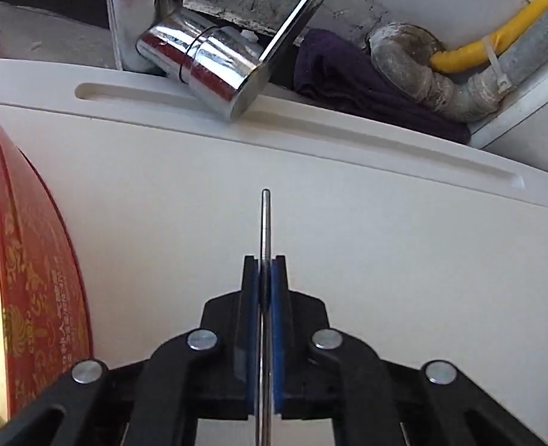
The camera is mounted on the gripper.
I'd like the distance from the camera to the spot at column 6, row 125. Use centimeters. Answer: 16.3
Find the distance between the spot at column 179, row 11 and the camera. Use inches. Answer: 6.7
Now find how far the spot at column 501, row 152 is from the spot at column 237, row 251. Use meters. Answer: 0.253
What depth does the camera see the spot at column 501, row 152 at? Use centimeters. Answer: 27.8
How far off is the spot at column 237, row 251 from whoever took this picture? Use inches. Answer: 7.0
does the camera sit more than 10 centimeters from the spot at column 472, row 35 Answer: yes
